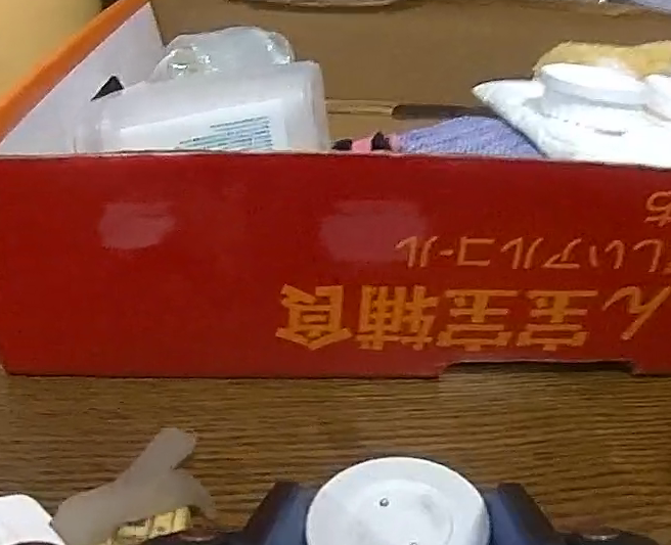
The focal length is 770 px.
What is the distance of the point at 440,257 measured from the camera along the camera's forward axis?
190mm

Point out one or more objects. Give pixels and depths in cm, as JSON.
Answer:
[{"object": "red box", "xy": [407, 266], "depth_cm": 19.2}]

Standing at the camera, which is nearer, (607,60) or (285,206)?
(285,206)

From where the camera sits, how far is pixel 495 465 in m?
0.186

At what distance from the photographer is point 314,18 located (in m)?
0.377

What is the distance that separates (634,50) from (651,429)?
215 millimetres

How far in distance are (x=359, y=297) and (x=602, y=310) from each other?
67mm

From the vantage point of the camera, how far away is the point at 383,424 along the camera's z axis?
199 millimetres

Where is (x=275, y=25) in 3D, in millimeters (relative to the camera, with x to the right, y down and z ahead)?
(-32, -127, 378)

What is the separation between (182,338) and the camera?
206 millimetres

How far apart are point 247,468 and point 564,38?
0.972 ft

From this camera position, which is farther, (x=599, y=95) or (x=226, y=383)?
(x=599, y=95)

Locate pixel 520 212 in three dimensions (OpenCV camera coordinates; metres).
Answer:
(0.045, -0.015, 0.183)

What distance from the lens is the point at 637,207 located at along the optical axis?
0.181m

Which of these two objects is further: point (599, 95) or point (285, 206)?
point (599, 95)

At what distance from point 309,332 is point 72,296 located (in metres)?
0.065

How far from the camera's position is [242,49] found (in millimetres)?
317

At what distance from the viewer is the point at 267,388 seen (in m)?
0.211
